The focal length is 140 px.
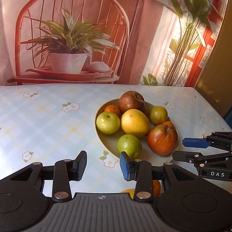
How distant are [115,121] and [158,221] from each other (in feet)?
0.754

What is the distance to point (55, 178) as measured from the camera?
70 mm

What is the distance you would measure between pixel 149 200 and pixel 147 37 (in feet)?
1.842

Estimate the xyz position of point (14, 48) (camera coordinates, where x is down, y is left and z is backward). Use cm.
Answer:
(-24.5, 34.8, -34.9)

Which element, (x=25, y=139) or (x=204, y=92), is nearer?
(x=25, y=139)

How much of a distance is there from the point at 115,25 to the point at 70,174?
18.88 inches

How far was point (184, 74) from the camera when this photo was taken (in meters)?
0.657

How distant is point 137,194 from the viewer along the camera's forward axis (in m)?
0.061

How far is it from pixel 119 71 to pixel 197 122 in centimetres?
35.9

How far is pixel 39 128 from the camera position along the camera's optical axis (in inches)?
10.51

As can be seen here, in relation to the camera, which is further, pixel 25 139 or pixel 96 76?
pixel 96 76

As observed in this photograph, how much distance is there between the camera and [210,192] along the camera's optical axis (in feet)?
0.176

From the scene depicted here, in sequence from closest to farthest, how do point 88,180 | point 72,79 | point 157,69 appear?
point 88,180 < point 72,79 < point 157,69

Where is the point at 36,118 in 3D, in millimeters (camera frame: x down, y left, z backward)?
(4, 182, -284)

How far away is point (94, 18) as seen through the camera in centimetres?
37.2

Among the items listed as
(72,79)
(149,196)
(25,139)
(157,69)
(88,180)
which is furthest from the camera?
(157,69)

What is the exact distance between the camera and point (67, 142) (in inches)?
10.25

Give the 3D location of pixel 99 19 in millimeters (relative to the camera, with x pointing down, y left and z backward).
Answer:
(-320, 46, -380)

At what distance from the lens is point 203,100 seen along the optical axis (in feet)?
1.786

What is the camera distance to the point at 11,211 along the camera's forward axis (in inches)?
1.41

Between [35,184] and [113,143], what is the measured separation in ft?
0.720

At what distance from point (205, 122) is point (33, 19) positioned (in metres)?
0.672
